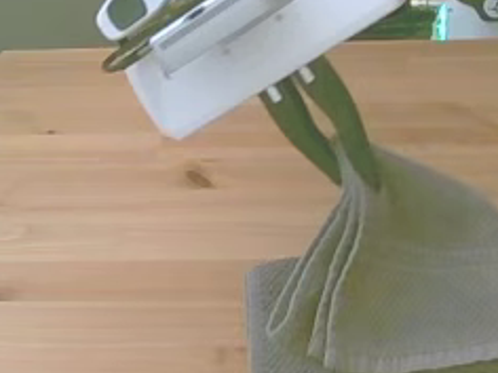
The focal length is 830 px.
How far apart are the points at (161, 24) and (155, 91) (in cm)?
5.3
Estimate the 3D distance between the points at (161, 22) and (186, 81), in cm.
4.5
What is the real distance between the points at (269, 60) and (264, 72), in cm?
1.0
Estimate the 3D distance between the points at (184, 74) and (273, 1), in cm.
8.3
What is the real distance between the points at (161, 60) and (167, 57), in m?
0.005
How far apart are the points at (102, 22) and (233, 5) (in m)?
0.088
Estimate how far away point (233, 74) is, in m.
0.558
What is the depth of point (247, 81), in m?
0.558
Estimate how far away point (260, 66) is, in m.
0.552
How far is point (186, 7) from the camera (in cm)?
55.1
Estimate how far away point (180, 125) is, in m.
0.579
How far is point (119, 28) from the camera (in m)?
0.549
